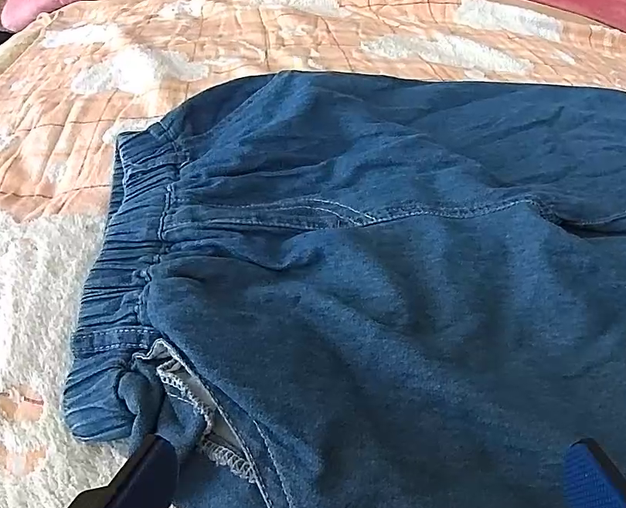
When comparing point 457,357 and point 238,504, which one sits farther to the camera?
point 457,357

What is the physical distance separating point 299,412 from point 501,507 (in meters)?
0.078

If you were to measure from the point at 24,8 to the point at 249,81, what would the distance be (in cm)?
75.5

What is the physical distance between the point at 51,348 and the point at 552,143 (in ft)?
1.163

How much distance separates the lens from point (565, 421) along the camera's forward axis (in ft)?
0.524

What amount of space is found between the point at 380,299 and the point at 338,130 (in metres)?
0.141

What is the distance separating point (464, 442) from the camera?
0.505ft

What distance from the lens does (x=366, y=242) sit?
0.219 m

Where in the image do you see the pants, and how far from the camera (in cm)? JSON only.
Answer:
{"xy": [416, 299], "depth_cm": 19.7}

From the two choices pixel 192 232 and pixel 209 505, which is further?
pixel 192 232

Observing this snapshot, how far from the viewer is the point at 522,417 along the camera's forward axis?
0.525 ft

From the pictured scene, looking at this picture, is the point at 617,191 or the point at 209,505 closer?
the point at 209,505

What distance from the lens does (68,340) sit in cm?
20.3

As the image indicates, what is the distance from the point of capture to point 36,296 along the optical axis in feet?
0.718

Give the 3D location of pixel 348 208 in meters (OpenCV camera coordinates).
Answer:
(0.019, -0.024, 0.250)

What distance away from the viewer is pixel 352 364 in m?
0.170

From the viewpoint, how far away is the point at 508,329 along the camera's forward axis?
0.194 meters

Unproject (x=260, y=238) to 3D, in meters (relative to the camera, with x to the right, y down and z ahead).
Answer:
(-0.026, -0.007, 0.229)
